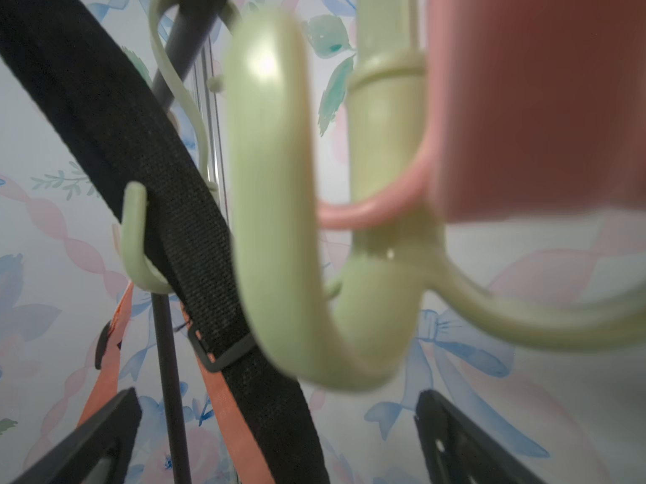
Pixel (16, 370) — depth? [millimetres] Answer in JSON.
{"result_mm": 341}
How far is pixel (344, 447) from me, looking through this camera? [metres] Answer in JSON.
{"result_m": 0.39}
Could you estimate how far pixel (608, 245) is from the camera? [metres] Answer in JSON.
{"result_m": 0.22}
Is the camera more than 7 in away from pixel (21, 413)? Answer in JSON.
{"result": true}
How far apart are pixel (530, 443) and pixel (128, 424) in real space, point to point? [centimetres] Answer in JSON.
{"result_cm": 30}
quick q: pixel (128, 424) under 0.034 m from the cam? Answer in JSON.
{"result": false}
